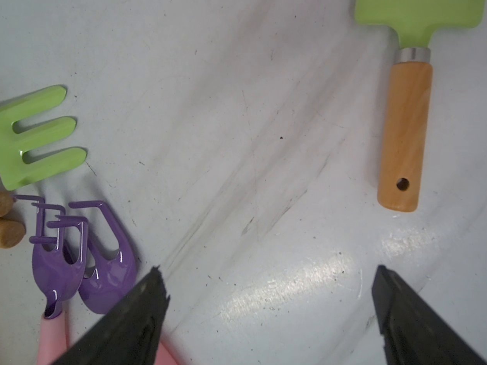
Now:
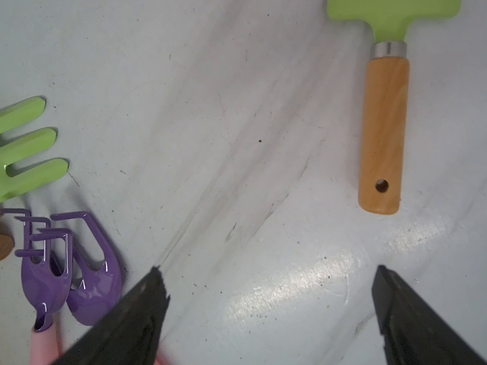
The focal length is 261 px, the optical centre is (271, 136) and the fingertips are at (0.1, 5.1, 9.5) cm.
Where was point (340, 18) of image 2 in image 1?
[366, 22]
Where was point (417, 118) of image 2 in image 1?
[437, 121]
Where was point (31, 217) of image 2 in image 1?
[45, 204]
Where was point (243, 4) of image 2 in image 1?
[271, 4]
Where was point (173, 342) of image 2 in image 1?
[184, 333]
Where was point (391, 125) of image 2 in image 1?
[414, 126]
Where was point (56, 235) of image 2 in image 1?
[71, 223]
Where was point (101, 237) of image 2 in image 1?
[116, 226]
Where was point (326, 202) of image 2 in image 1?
[343, 199]
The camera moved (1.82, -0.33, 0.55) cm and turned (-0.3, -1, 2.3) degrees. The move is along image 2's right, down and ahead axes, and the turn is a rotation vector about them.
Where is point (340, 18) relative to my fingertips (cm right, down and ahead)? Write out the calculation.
Same point in image 1: (366, 22)
Lens distortion: small
With the camera's turn undone = (366, 22) rotated by (0.3, 1, -2.3) degrees = (367, 16)
Parallax in x = 367 − 340 = 27 px
Pixels from centre = 367 − 271 = 96 px
Depth = (focal length × move right − pixels from centre × move ahead) / parallax = (261 × 1.82 − 96 × 0.55) / 27 = (475.02 − 52.8) / 27 = 422.22 / 27 = 15.6 cm
Right of the camera ≈ 4.1 cm
Down from the camera ≈ -6.6 cm
From the fingertips = (right, down, depth) − fingertips = (4.1, -6.6, 15.6) − (0.1, 5.1, 9.5) = (4.0, -11.7, 6.1) cm
Is that point where the fingertips would close? no
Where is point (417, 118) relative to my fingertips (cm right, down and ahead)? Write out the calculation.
Same point in image 1: (437, 121)
Lens distortion: small
With the camera's turn undone = (437, 121) rotated by (0.3, 1, -2.3) degrees = (443, 113)
Parallax in x = 443 − 417 = 26 px
Pixels from centre = 443 − 271 = 172 px
Depth = (focal length × move right − pixels from centre × move ahead) / parallax = (261 × 1.82 − 172 × 0.55) / 26 = (475.02 − 94.6) / 26 = 380.42 / 26 = 14.6 cm
Right of the camera = (x − centre x) × depth / focal length = (417 − 271) × 14.6 / 261 = 8.2 cm
Down from the camera = (y − centre y) × depth / focal length = (118 − 136) × 14.6 / 261 = -1.0 cm
From the fingertips = (right, down, depth) − fingertips = (8.2, -1.0, 14.6) − (0.1, 5.1, 9.5) = (8.1, -6.1, 5.1) cm
Is that point where the fingertips would close? no
